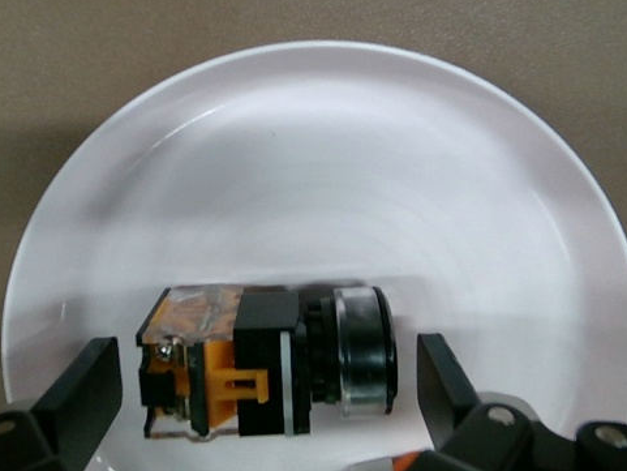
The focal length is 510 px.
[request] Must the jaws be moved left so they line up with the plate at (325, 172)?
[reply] nope
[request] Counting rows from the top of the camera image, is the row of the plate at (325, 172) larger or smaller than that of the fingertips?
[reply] smaller
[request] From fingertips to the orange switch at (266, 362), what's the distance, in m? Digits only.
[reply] 0.04
